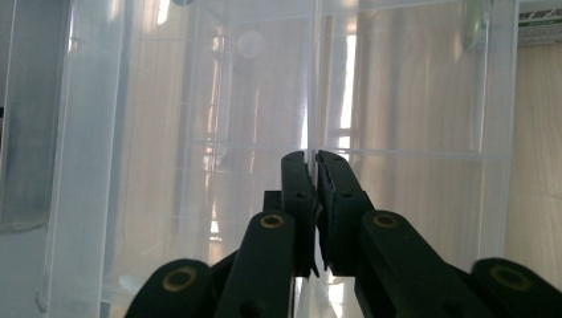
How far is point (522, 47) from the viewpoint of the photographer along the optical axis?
0.774 ft

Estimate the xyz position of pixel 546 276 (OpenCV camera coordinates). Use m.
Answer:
(0.210, 0.093, 0.227)

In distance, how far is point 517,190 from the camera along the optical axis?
0.235m

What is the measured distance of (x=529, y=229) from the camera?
9.11 inches

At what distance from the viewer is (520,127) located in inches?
9.28

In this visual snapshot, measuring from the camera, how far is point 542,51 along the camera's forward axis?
23.2cm

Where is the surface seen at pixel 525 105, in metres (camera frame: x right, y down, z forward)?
(0.201, -0.044, 0.235)

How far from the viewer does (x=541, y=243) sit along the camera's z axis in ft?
0.750

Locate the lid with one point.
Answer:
[199,133]

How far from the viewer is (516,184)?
0.771ft

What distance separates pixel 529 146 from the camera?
23.3 cm
